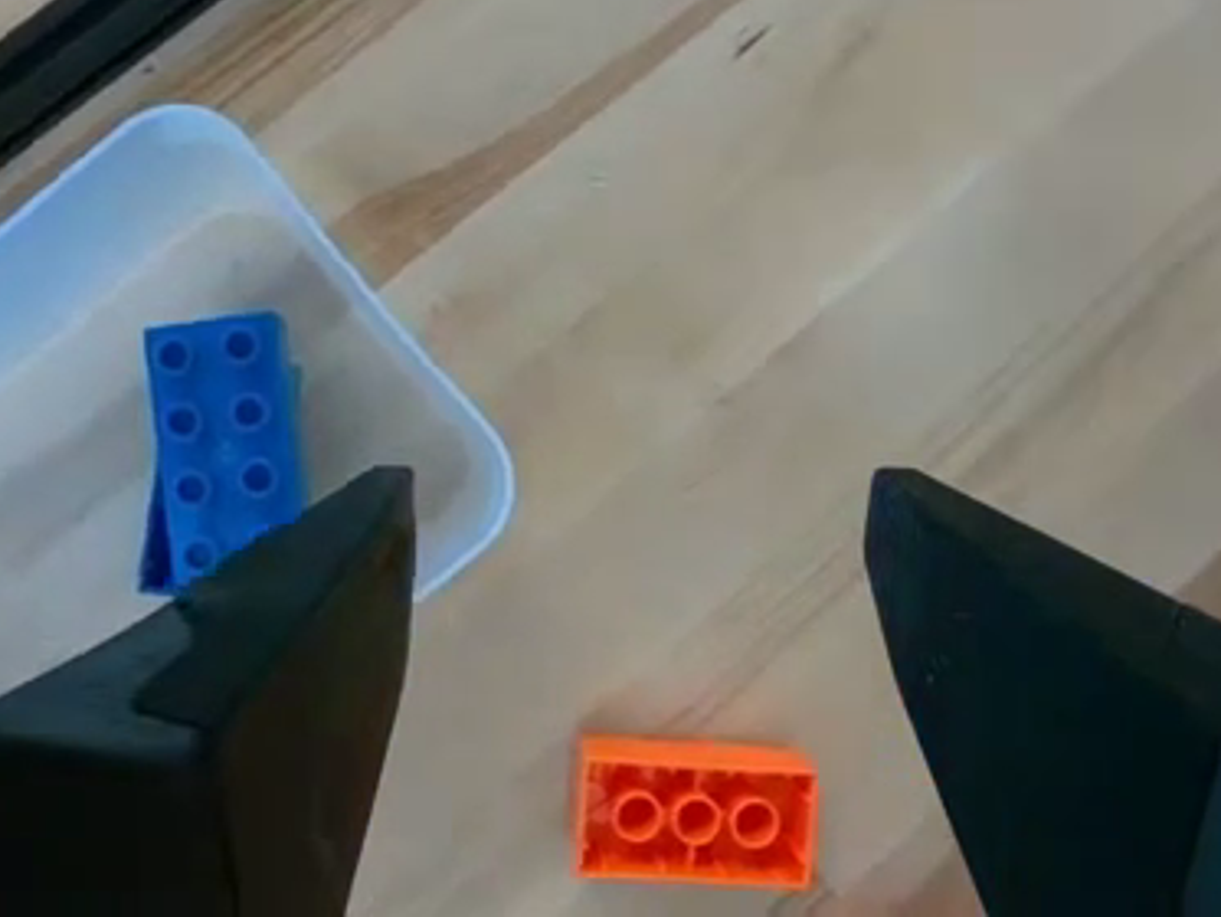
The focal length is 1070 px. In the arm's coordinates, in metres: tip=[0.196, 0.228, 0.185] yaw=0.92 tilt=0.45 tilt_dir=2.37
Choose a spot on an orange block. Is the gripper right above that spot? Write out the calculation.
Orange block: at (698, 807)
Going straight down, the gripper lands at: (563, 468)
Gap right in the image ≈ 0.036 m
Gap up in the image ≈ -0.093 m
Image right, in the arm's axes = (cos(yaw), sin(yaw)) = (cos(0.92), sin(0.92)) = (0.606, 0.796)
Image up, in the arm's axes = (-sin(yaw), cos(yaw)) = (-0.796, 0.606)
Move = gap right × image right + gap up × image up = 0.036 × (0.606, 0.796) + (-0.093) × (-0.796, 0.606) = (0.096, -0.028) m
Target = tip + move = (0.196, 0.228) + (0.096, -0.028) = (0.292, 0.200) m
Distance to move = √(0.096² + (-0.028)²) = 0.100 m
Lined up (within 0.02 m)? 0.100 ≥ 0.02, so no
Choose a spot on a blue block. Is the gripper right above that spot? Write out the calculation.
Blue block: at (224, 381)
Going straight down, the gripper lands at: (563, 468)
Gap right in the image ≈ -0.085 m
Gap up in the image ≈ 0.022 m
Image right, in the arm's axes = (cos(yaw), sin(yaw)) = (cos(0.92), sin(0.92)) = (0.606, 0.796)
Image up, in the arm's axes = (-sin(yaw), cos(yaw)) = (-0.796, 0.606)
Move = gap right × image right + gap up × image up = -0.085 × (0.606, 0.796) + 0.022 × (-0.796, 0.606) = (-0.069, -0.054) m
Target = tip + move = (0.196, 0.228) + (-0.069, -0.054) = (0.127, 0.174) m
Distance to move = √((-0.069)² + (-0.054)²) = 0.088 m
Lined up (within 0.02 m)? 0.088 ≥ 0.02, so no
